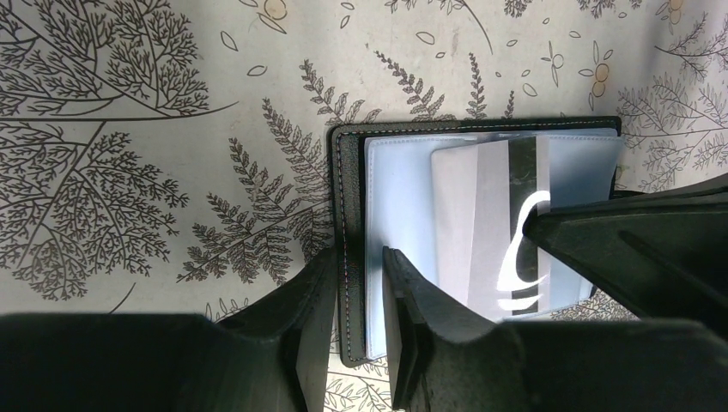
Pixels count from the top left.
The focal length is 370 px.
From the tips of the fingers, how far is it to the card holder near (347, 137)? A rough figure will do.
The distance separating the card holder from the fingertips is 47 mm.

